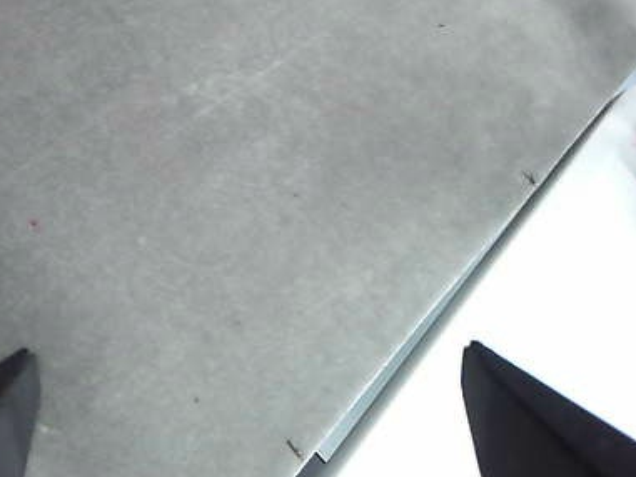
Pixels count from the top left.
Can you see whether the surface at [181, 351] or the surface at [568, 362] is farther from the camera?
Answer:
The surface at [568, 362]
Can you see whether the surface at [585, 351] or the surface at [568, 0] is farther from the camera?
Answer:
The surface at [568, 0]
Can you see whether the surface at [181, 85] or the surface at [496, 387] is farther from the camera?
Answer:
The surface at [181, 85]
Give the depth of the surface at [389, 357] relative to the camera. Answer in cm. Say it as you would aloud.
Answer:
Thirty-six centimetres
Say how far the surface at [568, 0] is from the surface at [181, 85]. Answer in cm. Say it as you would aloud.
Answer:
Thirty-one centimetres
